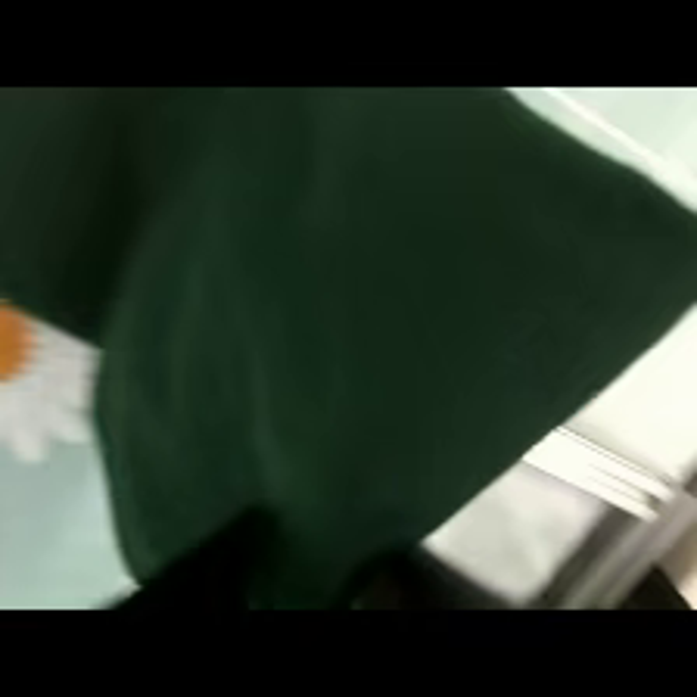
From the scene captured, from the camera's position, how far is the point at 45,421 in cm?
36.5

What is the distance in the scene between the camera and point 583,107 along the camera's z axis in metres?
0.337

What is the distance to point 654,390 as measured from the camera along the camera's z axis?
16.51 inches

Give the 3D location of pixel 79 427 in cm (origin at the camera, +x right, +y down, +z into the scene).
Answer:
(-11.5, 2.1, 36.7)

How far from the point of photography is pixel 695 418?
1.390 feet

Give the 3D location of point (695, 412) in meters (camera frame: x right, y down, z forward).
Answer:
(0.232, 0.015, 0.422)

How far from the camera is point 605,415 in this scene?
1.392 feet

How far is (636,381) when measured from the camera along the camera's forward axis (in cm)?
41.8

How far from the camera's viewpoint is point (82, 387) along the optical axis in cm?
35.9

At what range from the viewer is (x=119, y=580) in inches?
15.56

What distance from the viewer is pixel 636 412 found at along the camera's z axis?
424mm

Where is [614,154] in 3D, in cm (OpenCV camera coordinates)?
(14.9, -11.1, 34.1)
